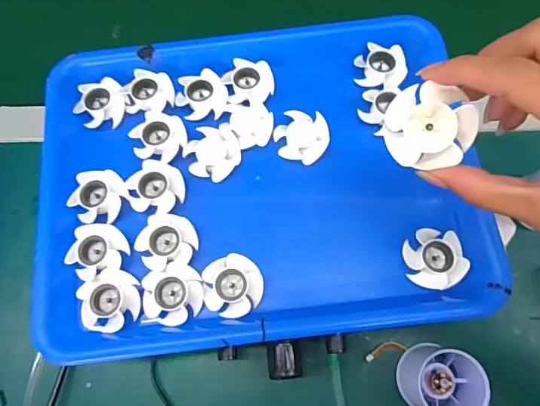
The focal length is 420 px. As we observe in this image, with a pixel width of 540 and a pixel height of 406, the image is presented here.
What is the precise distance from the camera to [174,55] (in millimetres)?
366

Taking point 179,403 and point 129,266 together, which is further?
point 179,403

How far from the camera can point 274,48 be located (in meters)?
0.367

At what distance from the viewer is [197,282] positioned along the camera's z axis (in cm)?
31.1

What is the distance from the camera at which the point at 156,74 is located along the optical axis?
0.364 metres

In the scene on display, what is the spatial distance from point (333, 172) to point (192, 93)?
0.451 ft

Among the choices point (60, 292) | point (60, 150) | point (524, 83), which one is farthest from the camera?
point (60, 150)

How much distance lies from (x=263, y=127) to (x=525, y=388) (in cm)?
31.6

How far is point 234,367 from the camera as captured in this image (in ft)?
1.211

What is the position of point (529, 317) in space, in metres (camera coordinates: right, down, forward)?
(0.230, 0.102, 0.376)

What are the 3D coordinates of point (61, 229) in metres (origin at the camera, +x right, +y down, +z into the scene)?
(-0.162, 0.021, 0.327)

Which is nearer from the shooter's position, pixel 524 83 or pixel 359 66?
pixel 524 83

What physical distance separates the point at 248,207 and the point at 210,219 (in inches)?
1.27

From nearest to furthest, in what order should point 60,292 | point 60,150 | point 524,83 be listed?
point 524,83 < point 60,292 < point 60,150

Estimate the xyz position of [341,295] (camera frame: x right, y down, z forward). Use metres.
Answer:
(0.054, 0.070, 0.320)

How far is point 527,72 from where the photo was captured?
0.172m

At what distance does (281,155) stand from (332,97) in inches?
2.87

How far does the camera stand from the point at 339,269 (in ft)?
1.072

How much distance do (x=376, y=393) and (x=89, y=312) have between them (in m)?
0.243

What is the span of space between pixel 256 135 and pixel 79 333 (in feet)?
0.656

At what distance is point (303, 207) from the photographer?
1.126ft

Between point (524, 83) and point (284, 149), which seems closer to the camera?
point (524, 83)

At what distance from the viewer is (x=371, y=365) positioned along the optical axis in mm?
366
